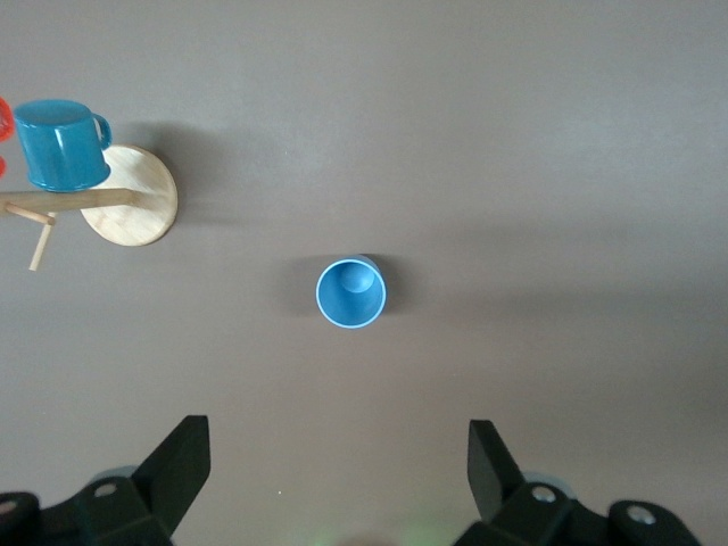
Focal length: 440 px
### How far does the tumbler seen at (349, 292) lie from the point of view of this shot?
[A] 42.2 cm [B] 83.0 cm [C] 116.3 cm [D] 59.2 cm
D

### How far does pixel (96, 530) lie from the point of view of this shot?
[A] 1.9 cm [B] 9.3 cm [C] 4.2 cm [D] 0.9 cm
B

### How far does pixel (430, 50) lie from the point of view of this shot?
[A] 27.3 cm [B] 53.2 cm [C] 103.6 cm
B

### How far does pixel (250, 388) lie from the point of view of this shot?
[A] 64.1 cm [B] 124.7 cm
A

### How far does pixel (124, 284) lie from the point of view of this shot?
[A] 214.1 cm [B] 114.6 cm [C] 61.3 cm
C

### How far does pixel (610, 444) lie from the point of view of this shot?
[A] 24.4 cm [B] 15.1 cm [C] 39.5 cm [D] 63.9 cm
D

